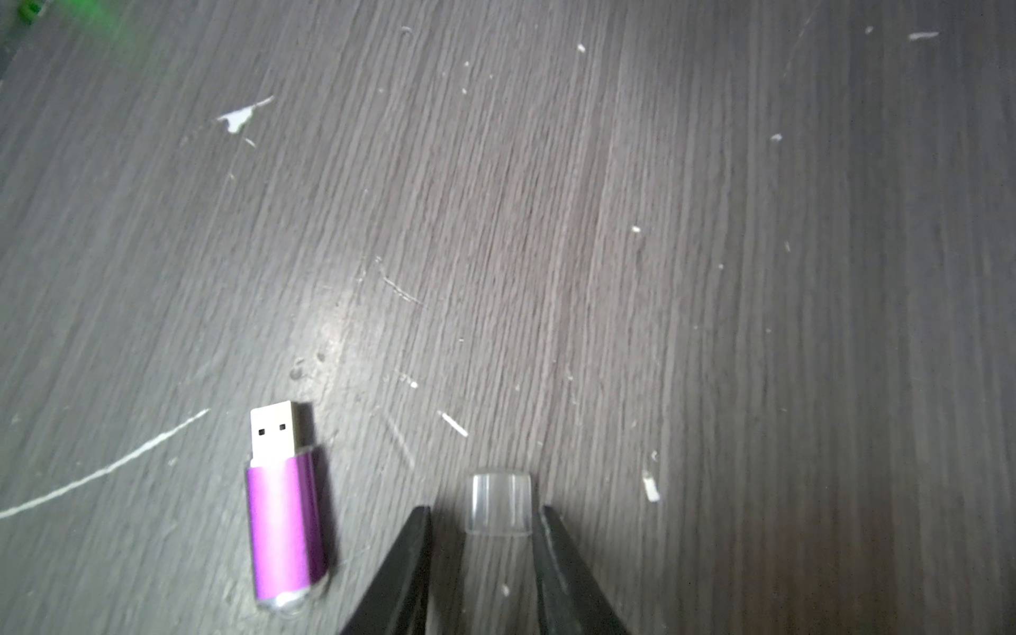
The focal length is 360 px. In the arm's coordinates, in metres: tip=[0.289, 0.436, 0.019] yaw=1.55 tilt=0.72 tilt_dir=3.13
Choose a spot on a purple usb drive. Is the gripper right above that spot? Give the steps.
Purple usb drive: at (287, 554)
Spot straight below the gripper: (492, 523)
Error right in the picture ≈ -0.053 m
Error up in the picture ≈ -0.007 m
Picture right, in the arm's axes = (cos(yaw), sin(yaw)) = (cos(1.55), sin(1.55)) = (0.021, 1.000)
Picture up, in the arm's axes = (-sin(yaw), cos(yaw)) = (-1.000, 0.021)
Move = error right × picture right + error up × picture up = -0.053 × (0.021, 1.000) + (-0.007) × (-1.000, 0.021) = (0.006, -0.053) m
Target = tip + move = (0.289, 0.436) + (0.006, -0.053) = (0.295, 0.383) m
Distance to move = √(0.006² + (-0.053)²) = 0.053 m
Lined up (within 0.02 m)? 0.053 ≥ 0.02, so no
